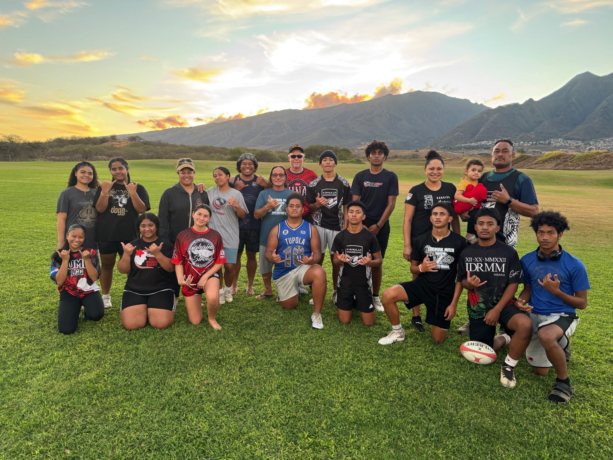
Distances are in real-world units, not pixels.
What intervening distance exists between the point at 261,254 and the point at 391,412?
125 inches

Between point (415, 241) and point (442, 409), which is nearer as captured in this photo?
point (442, 409)

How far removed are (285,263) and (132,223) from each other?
7.81ft

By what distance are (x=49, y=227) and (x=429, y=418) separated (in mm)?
11505

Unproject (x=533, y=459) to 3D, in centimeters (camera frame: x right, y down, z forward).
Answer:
(170, 172, 247)

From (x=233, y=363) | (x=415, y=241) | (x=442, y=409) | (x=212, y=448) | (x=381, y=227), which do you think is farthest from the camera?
(x=381, y=227)

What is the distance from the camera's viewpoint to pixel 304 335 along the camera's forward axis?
13.8ft

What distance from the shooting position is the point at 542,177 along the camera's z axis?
1363 inches

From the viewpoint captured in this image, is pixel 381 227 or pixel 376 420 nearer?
pixel 376 420

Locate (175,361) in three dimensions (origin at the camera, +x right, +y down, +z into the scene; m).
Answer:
(-1.40, 1.40, 3.53)

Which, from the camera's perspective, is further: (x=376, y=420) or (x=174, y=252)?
(x=174, y=252)

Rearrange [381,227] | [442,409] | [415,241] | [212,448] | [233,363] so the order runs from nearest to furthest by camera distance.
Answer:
1. [212,448]
2. [442,409]
3. [233,363]
4. [415,241]
5. [381,227]

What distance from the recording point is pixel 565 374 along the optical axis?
3.16m

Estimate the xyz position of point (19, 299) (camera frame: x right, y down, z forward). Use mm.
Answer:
(-4347, 1054, 4996)

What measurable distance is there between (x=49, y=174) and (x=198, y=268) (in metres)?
30.1

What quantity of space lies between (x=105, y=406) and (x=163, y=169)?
1558 inches

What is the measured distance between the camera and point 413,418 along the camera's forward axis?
9.22ft

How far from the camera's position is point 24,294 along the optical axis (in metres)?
5.19

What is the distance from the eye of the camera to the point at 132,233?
498 cm

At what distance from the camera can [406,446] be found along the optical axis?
2531 millimetres

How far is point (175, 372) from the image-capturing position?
3326 millimetres

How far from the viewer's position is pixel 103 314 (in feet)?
14.3

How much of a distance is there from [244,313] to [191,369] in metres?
1.50
